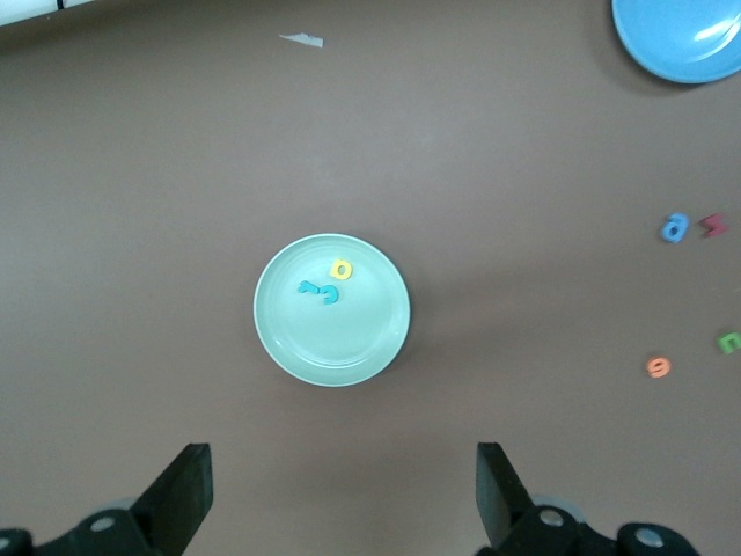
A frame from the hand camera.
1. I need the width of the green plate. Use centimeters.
19.9
